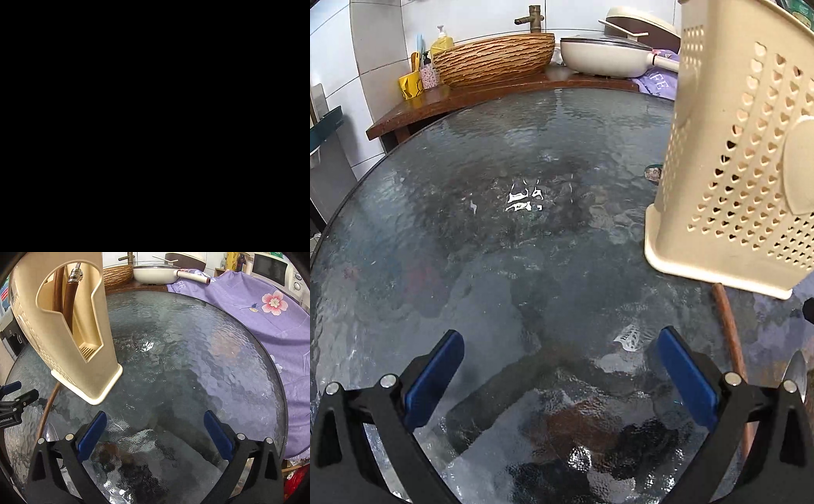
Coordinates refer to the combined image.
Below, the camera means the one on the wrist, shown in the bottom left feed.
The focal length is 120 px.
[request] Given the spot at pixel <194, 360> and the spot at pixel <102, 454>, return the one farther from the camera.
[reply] the spot at pixel <194, 360>
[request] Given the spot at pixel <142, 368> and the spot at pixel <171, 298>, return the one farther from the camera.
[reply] the spot at pixel <171, 298>
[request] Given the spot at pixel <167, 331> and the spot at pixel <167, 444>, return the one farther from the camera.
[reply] the spot at pixel <167, 331>
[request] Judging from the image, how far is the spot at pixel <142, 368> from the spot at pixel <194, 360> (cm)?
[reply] 7.7 cm
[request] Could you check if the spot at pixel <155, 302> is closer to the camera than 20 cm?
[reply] no
